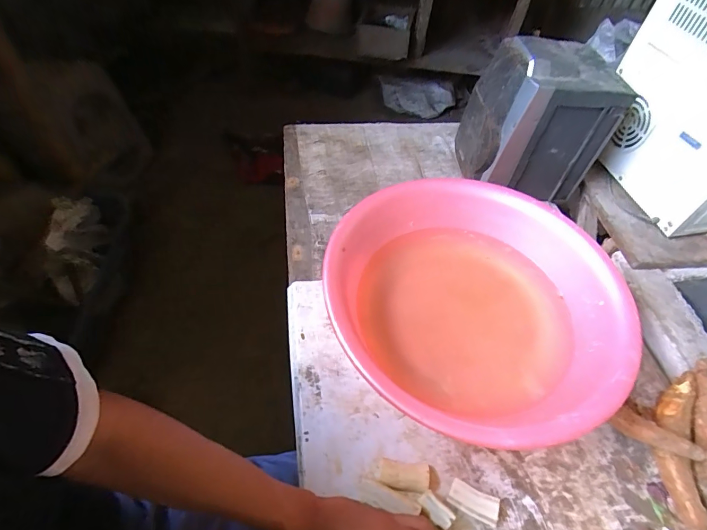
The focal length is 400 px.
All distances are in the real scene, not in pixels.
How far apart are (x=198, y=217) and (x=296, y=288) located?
102.6 centimetres

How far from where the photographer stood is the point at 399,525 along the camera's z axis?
42.3 centimetres

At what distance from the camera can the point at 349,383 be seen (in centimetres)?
55.5

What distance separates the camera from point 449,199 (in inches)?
26.61

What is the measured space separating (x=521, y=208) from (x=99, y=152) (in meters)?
1.396

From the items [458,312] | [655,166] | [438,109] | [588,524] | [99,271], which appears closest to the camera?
[588,524]

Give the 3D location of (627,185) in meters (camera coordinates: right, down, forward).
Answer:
(0.554, -0.161, 0.803)

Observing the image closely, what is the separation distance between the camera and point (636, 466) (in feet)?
1.710

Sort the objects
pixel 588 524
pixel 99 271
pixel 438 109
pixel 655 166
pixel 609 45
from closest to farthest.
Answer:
pixel 588 524, pixel 655 166, pixel 609 45, pixel 99 271, pixel 438 109

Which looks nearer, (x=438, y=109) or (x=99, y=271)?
(x=99, y=271)

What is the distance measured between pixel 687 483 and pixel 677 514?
4.0 centimetres

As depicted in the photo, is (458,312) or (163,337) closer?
(458,312)

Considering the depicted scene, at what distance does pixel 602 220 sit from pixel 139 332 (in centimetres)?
123.6

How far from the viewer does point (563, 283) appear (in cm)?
63.1

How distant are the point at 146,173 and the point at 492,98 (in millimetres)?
1256

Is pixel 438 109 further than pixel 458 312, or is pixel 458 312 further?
pixel 438 109

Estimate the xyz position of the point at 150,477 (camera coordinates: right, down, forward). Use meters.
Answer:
(-0.166, 0.175, 0.327)

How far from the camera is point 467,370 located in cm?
57.3

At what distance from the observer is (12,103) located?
123.8 cm

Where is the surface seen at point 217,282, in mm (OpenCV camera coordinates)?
(-442, 56, 1294)

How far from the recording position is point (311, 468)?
19.30 inches

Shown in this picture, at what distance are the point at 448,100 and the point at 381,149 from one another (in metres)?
1.474

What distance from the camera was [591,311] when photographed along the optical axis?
0.571 metres
